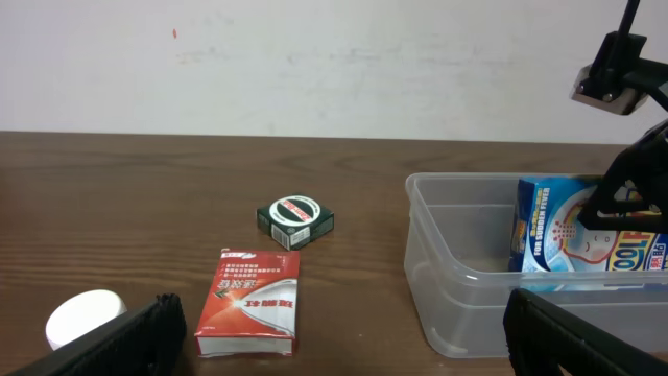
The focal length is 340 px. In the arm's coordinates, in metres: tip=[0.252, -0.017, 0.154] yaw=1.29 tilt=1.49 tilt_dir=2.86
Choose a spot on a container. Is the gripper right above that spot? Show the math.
Container: pixel (462, 283)
Going straight down, the gripper lands: below the image
Offset right in the image ≈ 0.088 m
Offset up in the image ≈ 0.093 m
Image right, in the arm's axes = (cos(yaw), sin(yaw)) = (cos(1.29), sin(1.29)) = (0.277, 0.961)
Image up, in the arm's axes = (-sin(yaw), cos(yaw)) = (-0.961, 0.277)
Move = offset right × image right + offset up × image up = 0.088 × (0.277, 0.961) + 0.093 × (-0.961, 0.277) = (-0.065, 0.110) m
New position = tip + move = (0.252, -0.017) + (-0.065, 0.110) = (0.187, 0.093) m
Length of the move = √((-0.065)² + 0.110²) = 0.128 m
Lined up (within 0.02 m)? 0.128 ≥ 0.02, so no
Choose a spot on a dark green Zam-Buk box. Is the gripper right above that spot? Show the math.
Dark green Zam-Buk box: pixel (293, 219)
Going straight down, the gripper lands: below the image
Offset right in the image ≈ -0.037 m
Offset up in the image ≈ 0.230 m
Image right, in the arm's axes = (cos(yaw), sin(yaw)) = (cos(1.29), sin(1.29)) = (0.277, 0.961)
Image up, in the arm's axes = (-sin(yaw), cos(yaw)) = (-0.961, 0.277)
Move = offset right × image right + offset up × image up = -0.037 × (0.277, 0.961) + 0.230 × (-0.961, 0.277) = (-0.231, 0.028) m
New position = tip + move = (0.252, -0.017) + (-0.231, 0.028) = (0.021, 0.011) m
Length of the move = √((-0.231)² + 0.028²) = 0.233 m
Lined up (within 0.02 m)? 0.233 ≥ 0.02, so no
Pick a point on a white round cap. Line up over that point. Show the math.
White round cap: pixel (96, 306)
Going straight down, the gripper lands: below the image
Offset right in the image ≈ -0.114 m
Offset up in the image ≈ 0.047 m
Image right, in the arm's axes = (cos(yaw), sin(yaw)) = (cos(1.29), sin(1.29)) = (0.277, 0.961)
Image up, in the arm's axes = (-sin(yaw), cos(yaw)) = (-0.961, 0.277)
Move = offset right × image right + offset up × image up = -0.114 × (0.277, 0.961) + 0.047 × (-0.961, 0.277) = (-0.077, -0.097) m
New position = tip + move = (0.252, -0.017) + (-0.077, -0.097) = (0.175, -0.114) m
Length of the move = √((-0.077)² + (-0.097)²) = 0.124 m
Lined up already (within 0.02 m)? 0.124 ≥ 0.02, so no
